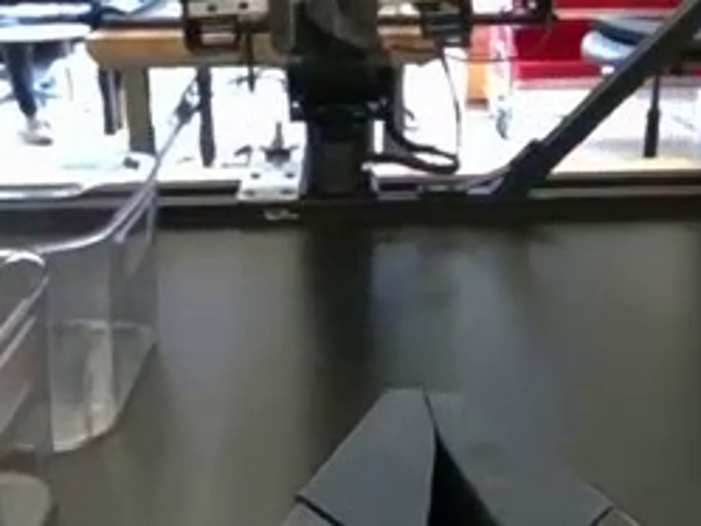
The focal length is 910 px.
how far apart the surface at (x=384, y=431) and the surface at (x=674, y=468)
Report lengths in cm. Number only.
32.2

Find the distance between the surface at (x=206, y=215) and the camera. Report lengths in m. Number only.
0.671

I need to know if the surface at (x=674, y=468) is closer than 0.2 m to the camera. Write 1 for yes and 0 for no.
0

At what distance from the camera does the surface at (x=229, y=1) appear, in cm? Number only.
56.3

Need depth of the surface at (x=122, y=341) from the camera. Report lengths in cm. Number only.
46.9

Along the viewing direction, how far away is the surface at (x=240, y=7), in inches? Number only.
22.1

